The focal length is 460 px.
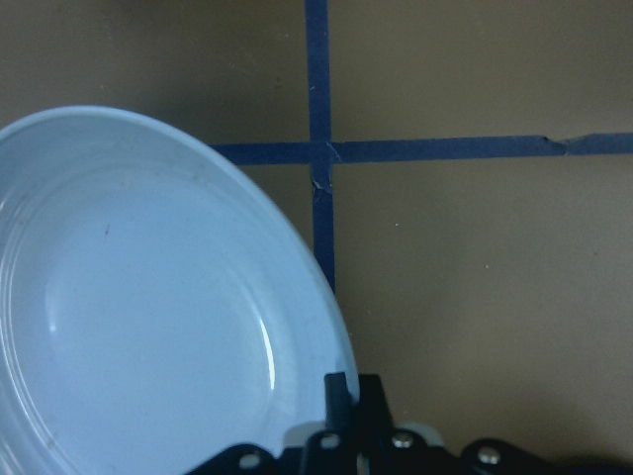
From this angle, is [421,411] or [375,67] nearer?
[375,67]

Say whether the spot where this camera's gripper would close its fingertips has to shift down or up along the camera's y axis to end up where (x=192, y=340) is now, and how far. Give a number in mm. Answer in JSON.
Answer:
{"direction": "up", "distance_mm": 20}

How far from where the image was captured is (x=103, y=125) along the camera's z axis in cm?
14.9

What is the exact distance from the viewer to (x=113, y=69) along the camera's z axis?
20.5 centimetres

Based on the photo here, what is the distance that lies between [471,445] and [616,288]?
0.161 metres

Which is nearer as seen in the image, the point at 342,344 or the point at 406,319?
the point at 342,344

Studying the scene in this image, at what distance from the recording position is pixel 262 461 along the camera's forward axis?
0.343 ft

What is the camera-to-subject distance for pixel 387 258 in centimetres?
22.2

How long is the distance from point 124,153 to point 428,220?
0.446ft

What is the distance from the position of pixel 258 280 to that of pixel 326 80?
100 millimetres

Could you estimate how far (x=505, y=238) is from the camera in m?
0.221

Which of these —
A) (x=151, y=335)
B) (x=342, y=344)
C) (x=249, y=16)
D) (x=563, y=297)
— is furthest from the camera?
(x=563, y=297)

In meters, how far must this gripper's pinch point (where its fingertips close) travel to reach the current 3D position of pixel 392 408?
0.086

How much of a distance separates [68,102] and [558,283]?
0.248 meters

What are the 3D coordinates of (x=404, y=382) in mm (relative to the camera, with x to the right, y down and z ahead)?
(42, 76, 234)

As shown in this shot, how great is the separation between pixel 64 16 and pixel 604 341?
0.300 metres

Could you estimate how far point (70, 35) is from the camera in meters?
0.202

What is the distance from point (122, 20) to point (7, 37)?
0.052 metres

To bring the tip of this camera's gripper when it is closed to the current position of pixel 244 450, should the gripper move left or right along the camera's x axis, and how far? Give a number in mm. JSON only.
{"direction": "left", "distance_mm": 29}

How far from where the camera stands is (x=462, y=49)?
205 mm

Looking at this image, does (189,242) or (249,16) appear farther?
(249,16)

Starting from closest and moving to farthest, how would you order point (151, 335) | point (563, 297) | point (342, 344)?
1. point (342, 344)
2. point (151, 335)
3. point (563, 297)

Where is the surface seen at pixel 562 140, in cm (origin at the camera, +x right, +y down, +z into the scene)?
(11.2, -4.4, 21.3)

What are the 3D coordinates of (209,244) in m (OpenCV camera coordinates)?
(-0.040, 0.004, 0.163)

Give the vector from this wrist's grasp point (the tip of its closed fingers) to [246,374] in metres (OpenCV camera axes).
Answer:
(-0.039, -0.008, 0.010)

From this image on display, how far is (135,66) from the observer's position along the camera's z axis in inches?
8.07

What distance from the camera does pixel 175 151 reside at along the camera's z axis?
0.154m
